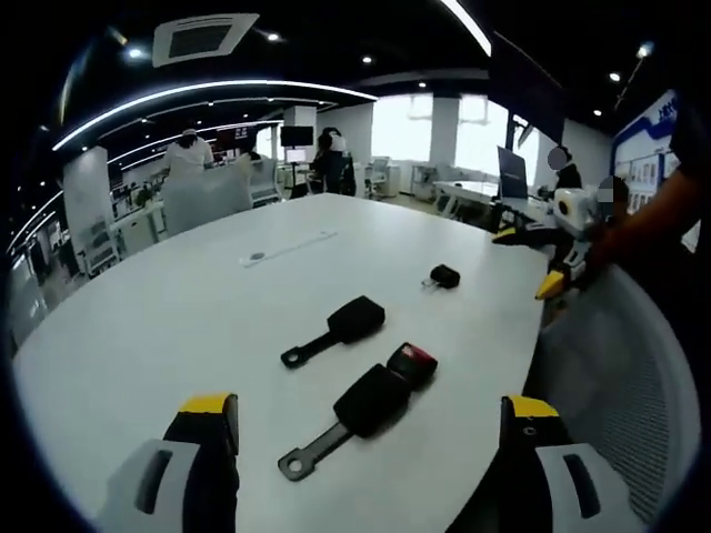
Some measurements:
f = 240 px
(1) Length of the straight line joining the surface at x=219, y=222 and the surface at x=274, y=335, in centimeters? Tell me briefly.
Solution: Measured point to point, the surface at x=219, y=222 and the surface at x=274, y=335 are 74.3 centimeters apart.
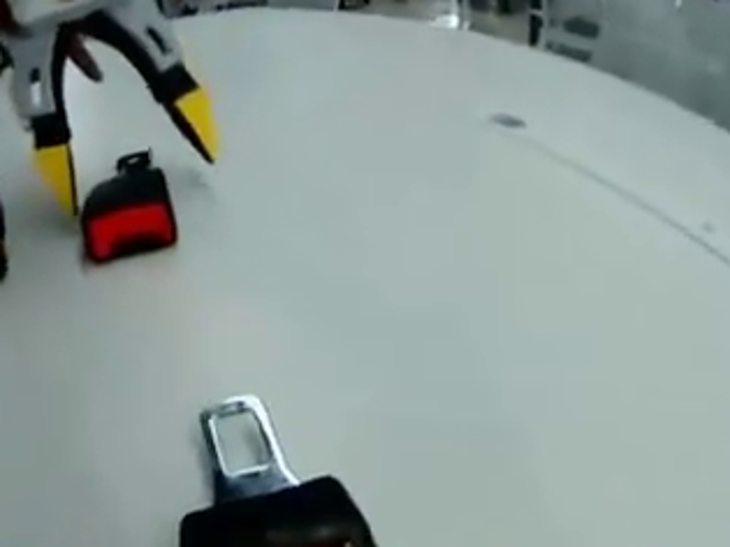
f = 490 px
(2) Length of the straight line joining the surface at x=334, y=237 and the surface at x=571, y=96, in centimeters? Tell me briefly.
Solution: Measured point to point, the surface at x=334, y=237 and the surface at x=571, y=96 are 52.8 centimeters apart.
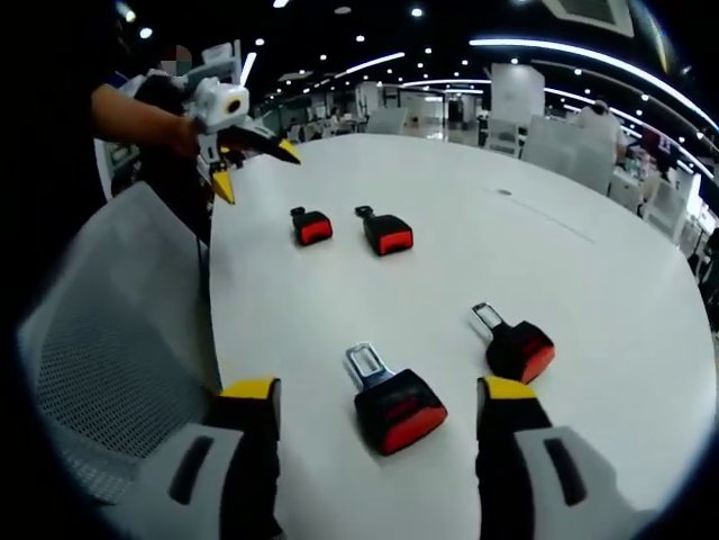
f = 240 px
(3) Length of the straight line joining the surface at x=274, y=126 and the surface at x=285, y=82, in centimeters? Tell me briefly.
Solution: Measured point to point, the surface at x=274, y=126 and the surface at x=285, y=82 are 137.8 centimeters apart.
